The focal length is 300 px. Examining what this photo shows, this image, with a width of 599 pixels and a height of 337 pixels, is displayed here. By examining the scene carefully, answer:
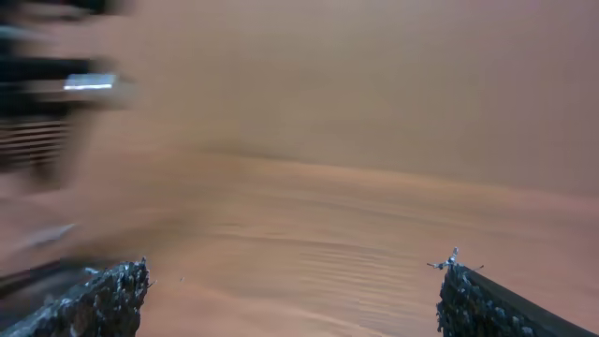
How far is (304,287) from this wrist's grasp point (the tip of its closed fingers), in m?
0.261

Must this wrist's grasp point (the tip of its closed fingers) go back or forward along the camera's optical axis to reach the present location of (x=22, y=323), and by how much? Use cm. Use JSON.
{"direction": "back", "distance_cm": 3.8}

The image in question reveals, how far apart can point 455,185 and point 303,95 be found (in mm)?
335

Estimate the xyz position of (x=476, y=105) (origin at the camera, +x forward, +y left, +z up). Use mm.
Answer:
(520, -311, 107)

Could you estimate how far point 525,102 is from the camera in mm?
496

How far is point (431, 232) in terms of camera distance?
1.406 feet

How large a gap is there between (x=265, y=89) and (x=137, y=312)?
0.578 m

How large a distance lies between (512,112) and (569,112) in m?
0.078

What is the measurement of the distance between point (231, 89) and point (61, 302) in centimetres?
62.9

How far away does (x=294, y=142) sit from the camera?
2.155ft

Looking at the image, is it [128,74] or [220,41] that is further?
[128,74]

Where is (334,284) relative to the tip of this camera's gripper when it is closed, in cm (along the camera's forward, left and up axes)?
(24.7, -4.3, -9.7)

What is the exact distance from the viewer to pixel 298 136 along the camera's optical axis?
0.648 meters

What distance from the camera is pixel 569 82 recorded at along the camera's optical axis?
46.7 cm

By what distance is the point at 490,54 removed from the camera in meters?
0.486

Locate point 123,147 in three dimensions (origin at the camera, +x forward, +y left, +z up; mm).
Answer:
(746, 429, 49)

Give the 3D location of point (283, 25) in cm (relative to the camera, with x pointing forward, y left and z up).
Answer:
(57.0, 2.6, 26.7)

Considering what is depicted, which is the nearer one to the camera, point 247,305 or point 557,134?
point 247,305

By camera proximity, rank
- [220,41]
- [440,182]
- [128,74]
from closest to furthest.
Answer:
1. [440,182]
2. [220,41]
3. [128,74]

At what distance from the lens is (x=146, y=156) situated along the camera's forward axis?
27.07 inches

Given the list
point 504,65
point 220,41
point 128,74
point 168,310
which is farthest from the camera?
point 128,74

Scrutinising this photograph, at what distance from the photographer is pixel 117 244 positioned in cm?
40.5

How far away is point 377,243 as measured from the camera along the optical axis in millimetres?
407

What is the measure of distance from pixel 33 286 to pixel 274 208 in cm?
30.8

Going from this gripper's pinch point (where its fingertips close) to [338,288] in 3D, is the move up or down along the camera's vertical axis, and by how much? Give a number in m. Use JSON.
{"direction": "down", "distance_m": 0.100}

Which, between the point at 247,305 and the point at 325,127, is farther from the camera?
the point at 325,127

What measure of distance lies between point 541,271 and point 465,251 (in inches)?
3.20
